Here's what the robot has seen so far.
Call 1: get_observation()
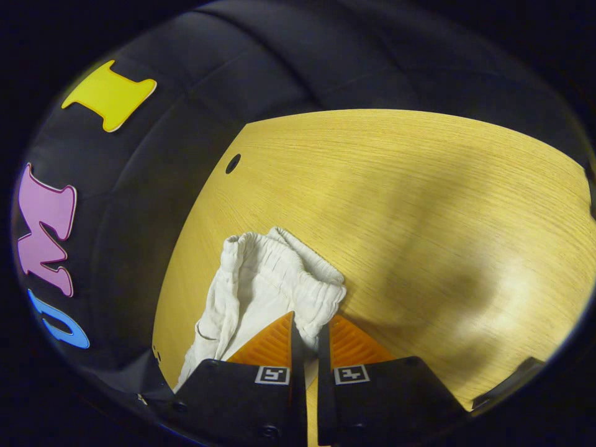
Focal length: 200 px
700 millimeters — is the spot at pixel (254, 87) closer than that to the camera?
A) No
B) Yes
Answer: B)
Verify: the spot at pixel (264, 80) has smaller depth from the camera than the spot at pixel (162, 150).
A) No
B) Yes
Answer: A)
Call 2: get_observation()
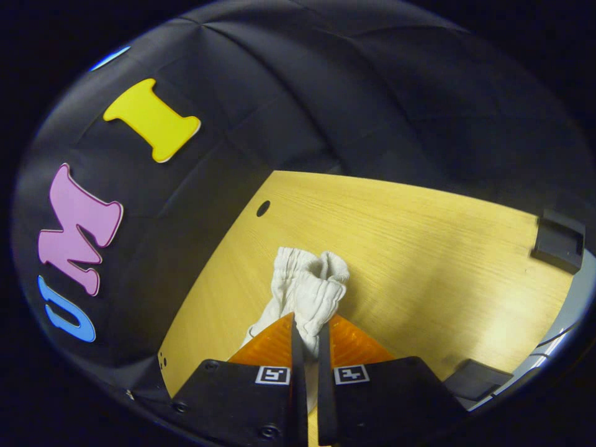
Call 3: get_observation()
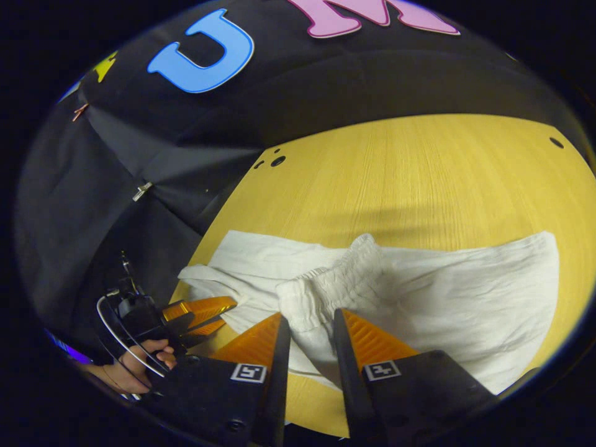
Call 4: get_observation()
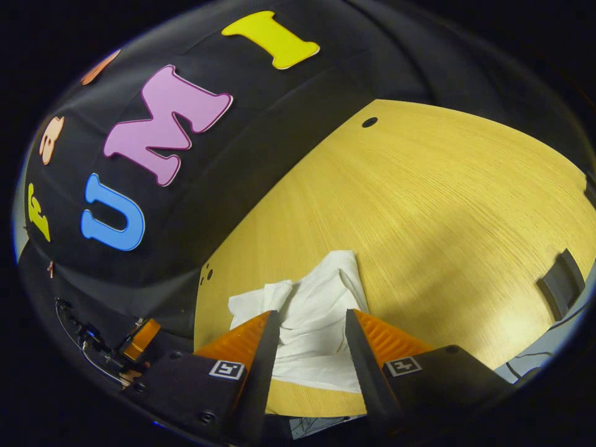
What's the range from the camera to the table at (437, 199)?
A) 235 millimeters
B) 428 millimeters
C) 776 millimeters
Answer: A)
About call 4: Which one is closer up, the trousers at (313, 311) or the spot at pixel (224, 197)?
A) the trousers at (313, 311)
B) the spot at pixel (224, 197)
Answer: A)
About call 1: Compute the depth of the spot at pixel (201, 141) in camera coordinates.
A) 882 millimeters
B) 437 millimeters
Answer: B)
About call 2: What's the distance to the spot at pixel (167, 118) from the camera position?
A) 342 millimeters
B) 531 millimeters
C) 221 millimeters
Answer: A)
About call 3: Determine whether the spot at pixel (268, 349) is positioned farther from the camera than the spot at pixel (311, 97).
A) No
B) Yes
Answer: A)
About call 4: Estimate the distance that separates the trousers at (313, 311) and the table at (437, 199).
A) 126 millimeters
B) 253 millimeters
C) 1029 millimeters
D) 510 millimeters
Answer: B)
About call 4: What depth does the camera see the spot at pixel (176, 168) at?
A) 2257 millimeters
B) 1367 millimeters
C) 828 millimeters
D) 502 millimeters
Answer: D)
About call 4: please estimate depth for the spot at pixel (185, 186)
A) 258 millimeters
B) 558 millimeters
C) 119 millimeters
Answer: B)
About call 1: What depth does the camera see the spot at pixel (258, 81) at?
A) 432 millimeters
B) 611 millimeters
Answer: A)
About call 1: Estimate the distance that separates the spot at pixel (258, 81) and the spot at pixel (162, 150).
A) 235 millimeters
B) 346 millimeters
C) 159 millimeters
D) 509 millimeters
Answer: B)
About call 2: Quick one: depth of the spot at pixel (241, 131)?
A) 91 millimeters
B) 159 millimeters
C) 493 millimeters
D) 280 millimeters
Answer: C)
